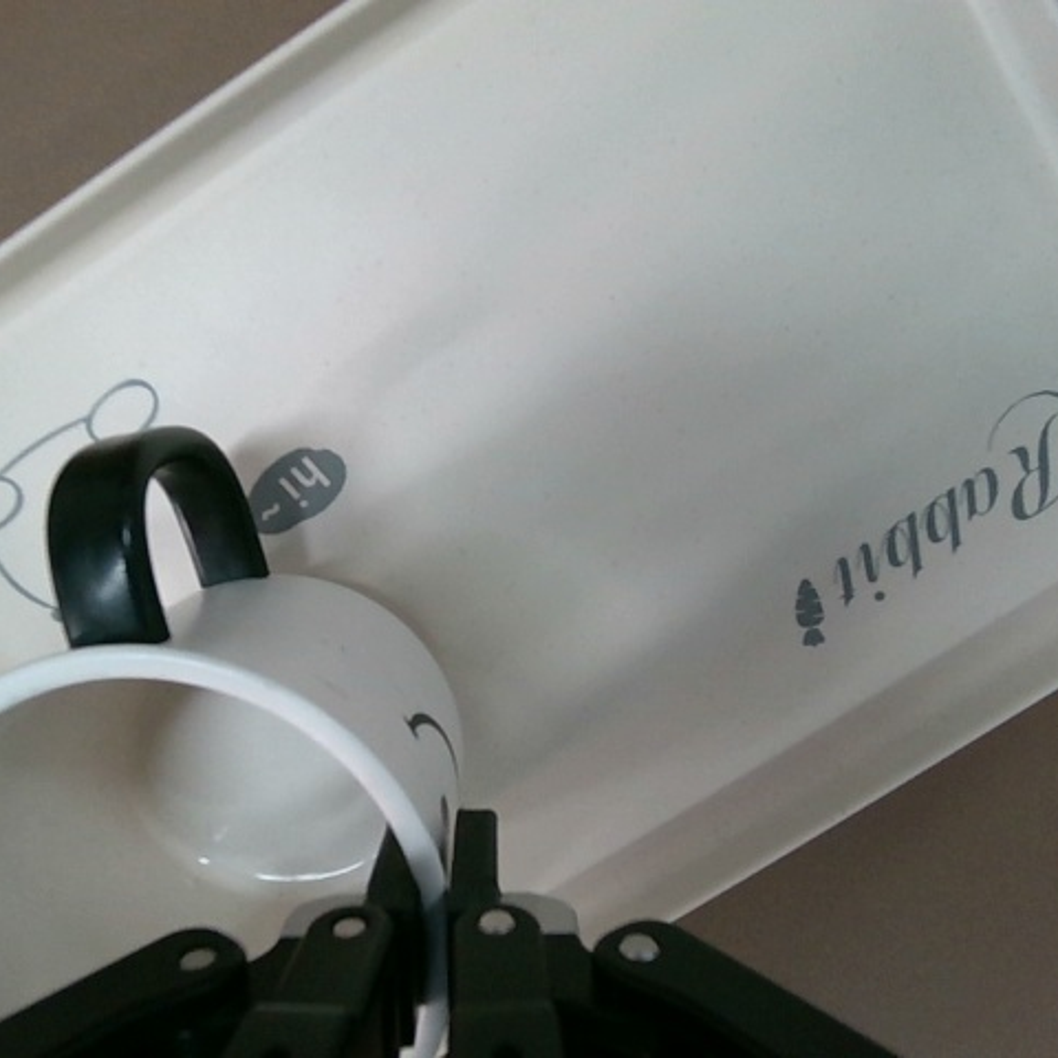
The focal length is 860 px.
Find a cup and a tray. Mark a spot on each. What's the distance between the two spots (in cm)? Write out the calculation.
Cup: pixel (210, 765), depth ≈ 20.3 cm
Tray: pixel (719, 358), depth ≈ 20.5 cm
Difference across the image ≈ 15.6 cm
Depth difference = 20.5 - 20.3 = 0.2 cm
Straight-line distance = √(difference across the image² + depth difference²) = √(15.6² + 0.2²) = 15.6 cm
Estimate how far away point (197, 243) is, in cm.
19.9
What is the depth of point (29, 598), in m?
0.21
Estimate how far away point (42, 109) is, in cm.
19.7
